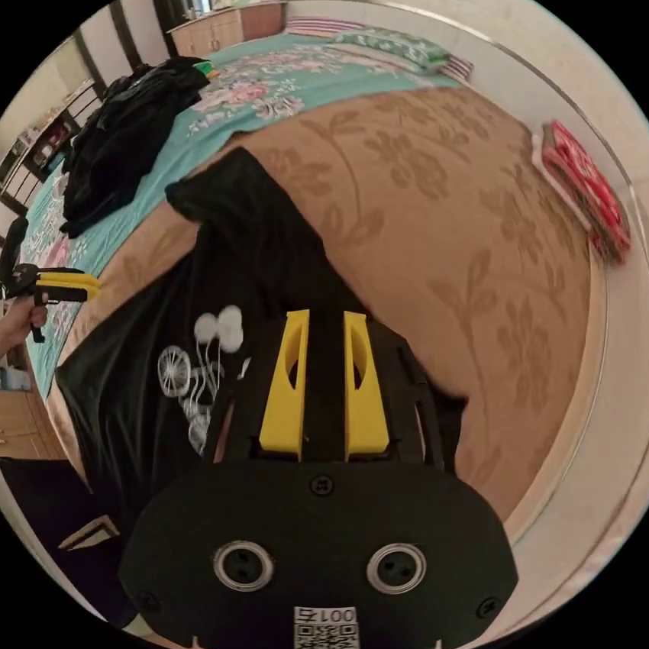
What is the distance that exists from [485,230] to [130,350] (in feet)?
1.872

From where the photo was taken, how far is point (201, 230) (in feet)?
0.825

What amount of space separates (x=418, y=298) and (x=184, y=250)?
32.0cm

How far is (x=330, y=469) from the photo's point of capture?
49mm

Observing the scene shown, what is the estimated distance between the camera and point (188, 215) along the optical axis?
25.6 centimetres

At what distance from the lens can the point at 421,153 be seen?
12.08 inches

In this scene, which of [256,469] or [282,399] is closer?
[256,469]

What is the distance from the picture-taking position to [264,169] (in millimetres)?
277

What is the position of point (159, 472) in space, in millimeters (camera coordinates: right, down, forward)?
(-218, 200, 193)

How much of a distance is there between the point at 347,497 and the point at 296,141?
0.448 metres

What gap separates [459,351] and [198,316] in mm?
326

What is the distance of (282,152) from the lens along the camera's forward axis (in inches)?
11.36

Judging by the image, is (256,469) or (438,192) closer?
(256,469)

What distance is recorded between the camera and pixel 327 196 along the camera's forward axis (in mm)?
274

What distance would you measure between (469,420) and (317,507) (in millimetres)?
281

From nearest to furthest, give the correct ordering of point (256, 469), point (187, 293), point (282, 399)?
1. point (256, 469)
2. point (282, 399)
3. point (187, 293)

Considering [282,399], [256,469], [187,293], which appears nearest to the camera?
[256,469]

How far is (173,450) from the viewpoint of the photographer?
20.3 centimetres

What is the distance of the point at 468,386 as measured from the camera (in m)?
0.235

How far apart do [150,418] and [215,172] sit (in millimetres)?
381

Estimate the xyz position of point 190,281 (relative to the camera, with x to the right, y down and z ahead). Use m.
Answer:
(-0.171, -0.054, 0.238)

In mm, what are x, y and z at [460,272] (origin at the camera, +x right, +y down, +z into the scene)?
(191, -72, 260)

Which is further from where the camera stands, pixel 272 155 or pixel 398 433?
pixel 272 155
